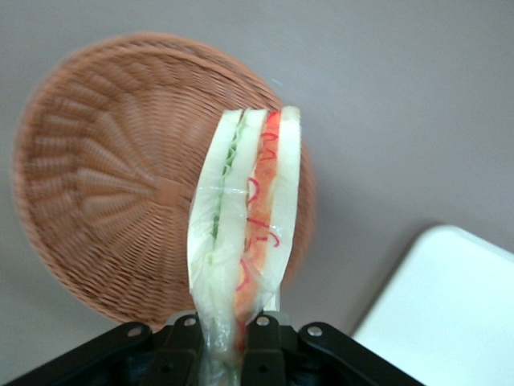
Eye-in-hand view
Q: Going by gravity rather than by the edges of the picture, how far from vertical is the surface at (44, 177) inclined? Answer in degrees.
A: 33°
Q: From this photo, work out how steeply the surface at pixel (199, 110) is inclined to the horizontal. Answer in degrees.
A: 7°
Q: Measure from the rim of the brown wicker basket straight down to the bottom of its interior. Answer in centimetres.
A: 4.9 cm
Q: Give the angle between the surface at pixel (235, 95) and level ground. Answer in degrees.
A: 62°
